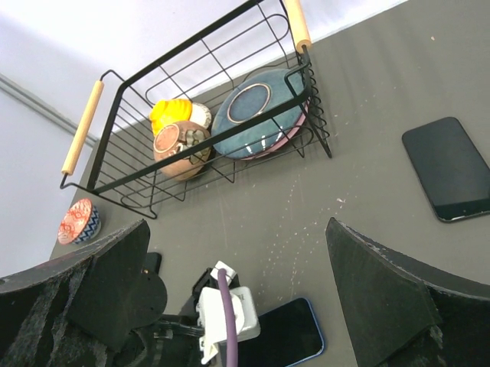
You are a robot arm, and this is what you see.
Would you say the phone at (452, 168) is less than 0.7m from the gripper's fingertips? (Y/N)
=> Y
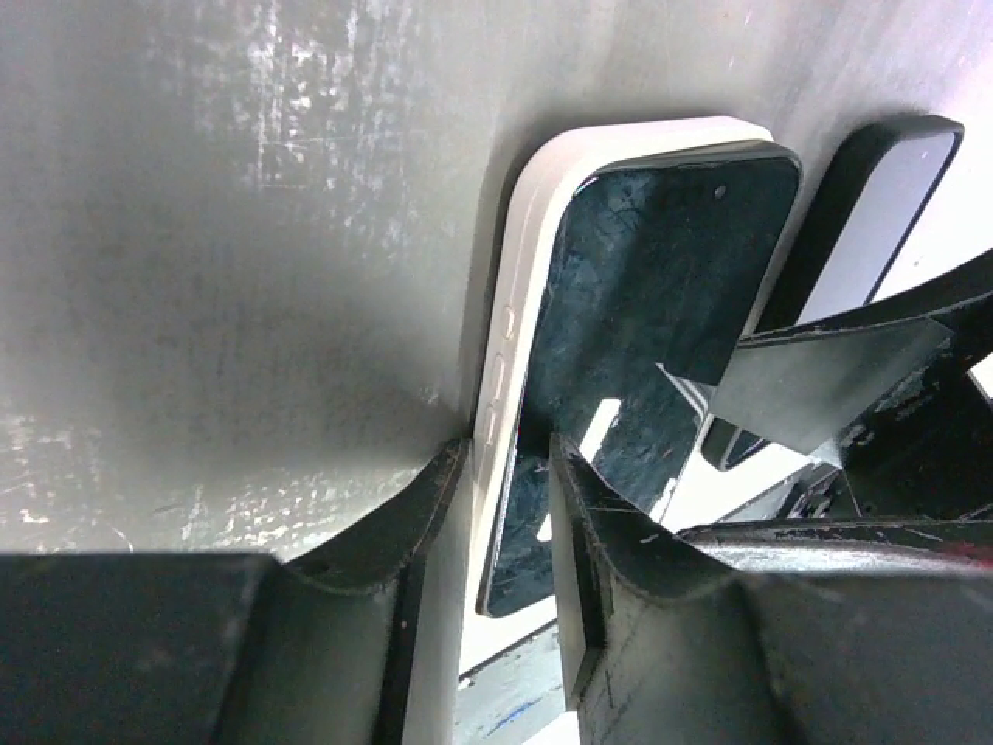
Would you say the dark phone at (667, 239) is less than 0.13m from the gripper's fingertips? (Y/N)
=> Y
